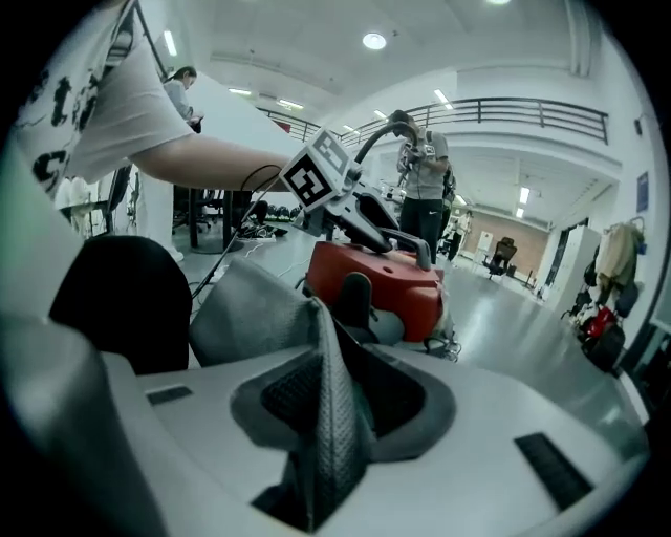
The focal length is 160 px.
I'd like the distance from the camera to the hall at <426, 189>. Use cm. Approximately 114.0 cm
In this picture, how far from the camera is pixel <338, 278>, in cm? Approximately 18.7 cm
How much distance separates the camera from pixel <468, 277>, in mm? Approximately 2066 mm
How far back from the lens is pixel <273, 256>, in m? Approximately 1.396 m
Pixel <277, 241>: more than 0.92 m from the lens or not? Yep
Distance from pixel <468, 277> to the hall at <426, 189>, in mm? Approximately 1762 mm
